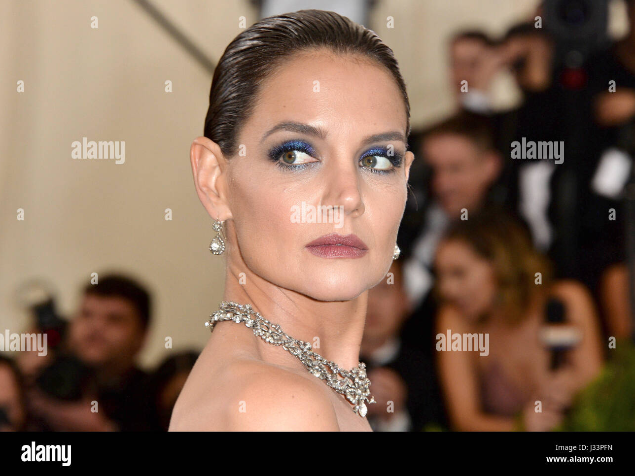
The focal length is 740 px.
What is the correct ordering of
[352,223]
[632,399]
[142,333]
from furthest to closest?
[142,333] → [632,399] → [352,223]

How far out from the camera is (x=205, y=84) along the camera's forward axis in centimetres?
489

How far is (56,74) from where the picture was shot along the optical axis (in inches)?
195

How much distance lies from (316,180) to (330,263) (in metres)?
0.15

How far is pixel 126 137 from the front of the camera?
5062mm

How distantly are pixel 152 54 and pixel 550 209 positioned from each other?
2865mm

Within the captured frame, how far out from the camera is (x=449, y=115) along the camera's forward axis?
14.3 ft

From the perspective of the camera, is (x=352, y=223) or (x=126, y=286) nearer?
(x=352, y=223)

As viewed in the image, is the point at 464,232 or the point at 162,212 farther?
the point at 162,212

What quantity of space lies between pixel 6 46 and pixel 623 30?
3787mm

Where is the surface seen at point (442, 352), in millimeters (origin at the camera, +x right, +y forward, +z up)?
(670, 3979, -611)

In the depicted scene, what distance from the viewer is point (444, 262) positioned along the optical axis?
13.3ft

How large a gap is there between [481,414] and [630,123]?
1738mm

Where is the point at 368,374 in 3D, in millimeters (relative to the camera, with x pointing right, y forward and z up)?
(261, 3836, -704)

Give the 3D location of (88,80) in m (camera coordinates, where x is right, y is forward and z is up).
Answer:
(-1.56, 5.08, 1.08)

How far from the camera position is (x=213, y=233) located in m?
4.89

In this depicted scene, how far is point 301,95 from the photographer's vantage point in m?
1.38

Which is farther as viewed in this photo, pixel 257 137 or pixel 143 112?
pixel 143 112

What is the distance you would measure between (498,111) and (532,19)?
747 millimetres

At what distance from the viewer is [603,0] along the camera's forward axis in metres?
4.34

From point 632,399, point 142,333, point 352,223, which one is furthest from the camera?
point 142,333

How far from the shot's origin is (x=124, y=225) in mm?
4800

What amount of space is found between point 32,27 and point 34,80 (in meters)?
0.34
